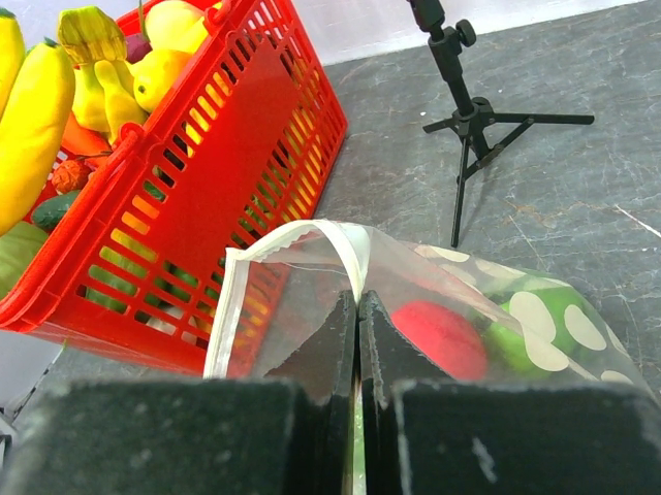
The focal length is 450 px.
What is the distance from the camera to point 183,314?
15.60 inches

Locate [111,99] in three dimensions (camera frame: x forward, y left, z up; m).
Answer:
(0.434, 0.205, 0.140)

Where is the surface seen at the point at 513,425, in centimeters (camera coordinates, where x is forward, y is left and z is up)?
(3.1, -1.3, -1.3)

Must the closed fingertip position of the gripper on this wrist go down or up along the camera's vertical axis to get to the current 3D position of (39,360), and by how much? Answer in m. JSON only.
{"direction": "down", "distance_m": 0.164}

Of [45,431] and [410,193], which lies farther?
[410,193]

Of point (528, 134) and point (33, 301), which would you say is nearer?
point (33, 301)

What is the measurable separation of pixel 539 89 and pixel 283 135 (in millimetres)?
291

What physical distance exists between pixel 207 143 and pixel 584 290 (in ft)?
1.110

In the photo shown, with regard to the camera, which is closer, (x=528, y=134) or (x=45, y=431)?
(x=45, y=431)

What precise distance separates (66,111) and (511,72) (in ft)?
1.524

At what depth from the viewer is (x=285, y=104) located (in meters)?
0.495

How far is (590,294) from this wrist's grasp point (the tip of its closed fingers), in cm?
26.9

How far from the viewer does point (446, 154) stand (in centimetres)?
50.4

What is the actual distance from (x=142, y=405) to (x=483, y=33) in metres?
0.680

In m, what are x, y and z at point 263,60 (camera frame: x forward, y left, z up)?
(0.460, 0.067, 0.191)

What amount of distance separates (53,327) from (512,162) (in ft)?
1.396

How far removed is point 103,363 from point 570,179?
0.617m

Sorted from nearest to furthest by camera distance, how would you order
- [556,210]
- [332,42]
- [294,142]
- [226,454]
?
[226,454] < [556,210] < [294,142] < [332,42]

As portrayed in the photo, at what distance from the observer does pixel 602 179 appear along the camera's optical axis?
38.2 cm

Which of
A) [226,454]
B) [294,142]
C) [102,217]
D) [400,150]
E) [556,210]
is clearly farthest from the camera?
[400,150]

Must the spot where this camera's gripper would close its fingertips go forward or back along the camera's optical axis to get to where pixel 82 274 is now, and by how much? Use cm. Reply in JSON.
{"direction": "forward", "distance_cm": 16.2}

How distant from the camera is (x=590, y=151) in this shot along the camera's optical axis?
405 mm

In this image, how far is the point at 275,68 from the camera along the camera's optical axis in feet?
1.568

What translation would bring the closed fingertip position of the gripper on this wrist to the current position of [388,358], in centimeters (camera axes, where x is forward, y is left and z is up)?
(-6.1, -0.2, -0.5)

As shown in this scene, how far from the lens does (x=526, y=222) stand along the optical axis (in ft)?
1.313

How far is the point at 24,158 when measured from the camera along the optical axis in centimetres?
31.9

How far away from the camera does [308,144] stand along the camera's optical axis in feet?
1.768
